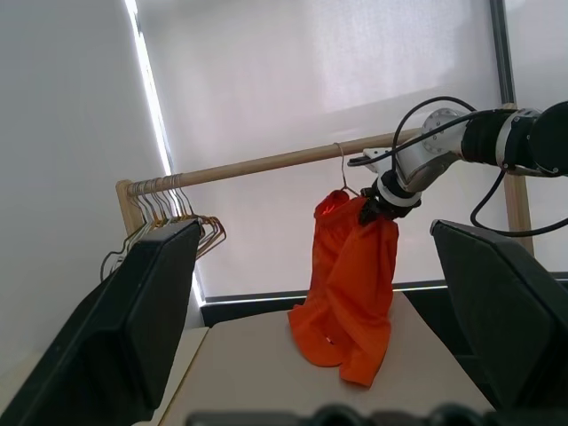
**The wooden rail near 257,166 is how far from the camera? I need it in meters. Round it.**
0.78 metres.

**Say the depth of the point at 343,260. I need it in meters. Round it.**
0.62 metres.

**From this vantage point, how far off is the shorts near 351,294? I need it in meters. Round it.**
0.60 metres.

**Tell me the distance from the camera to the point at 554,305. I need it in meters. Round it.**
0.06 metres.

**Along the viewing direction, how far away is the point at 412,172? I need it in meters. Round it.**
0.47 metres.

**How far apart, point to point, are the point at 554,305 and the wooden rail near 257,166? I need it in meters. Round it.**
0.73 metres.

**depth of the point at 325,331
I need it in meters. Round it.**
0.61 metres.

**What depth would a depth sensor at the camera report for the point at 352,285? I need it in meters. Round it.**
0.61 metres.

